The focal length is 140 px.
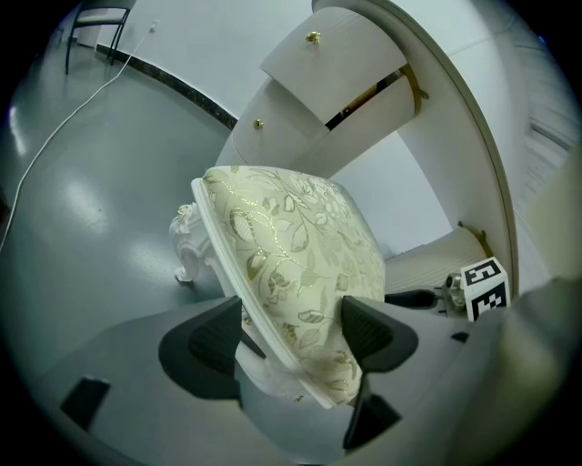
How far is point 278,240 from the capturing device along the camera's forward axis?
8.4 centimetres

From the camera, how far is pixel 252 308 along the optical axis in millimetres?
72

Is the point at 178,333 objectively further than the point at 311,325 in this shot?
No

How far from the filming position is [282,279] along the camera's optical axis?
0.247ft

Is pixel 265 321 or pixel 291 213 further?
pixel 291 213

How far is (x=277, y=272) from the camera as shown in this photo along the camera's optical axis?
7.6cm

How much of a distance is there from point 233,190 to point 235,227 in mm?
25

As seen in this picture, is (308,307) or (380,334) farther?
(308,307)

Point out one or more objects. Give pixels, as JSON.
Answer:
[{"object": "white dressing table", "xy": [332, 65]}]

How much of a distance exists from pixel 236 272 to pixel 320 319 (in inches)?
2.31

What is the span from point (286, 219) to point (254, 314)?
6.4 cm

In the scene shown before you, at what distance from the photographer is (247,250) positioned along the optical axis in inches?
2.97

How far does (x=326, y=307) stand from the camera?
82mm

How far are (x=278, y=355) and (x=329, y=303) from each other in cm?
4.6

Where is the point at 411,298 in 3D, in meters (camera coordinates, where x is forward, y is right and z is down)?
(0.186, 0.215, 0.119)

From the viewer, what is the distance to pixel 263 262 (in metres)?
0.075

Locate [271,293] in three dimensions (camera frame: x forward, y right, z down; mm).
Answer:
(73, -11, 35)

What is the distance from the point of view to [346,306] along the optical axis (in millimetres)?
80
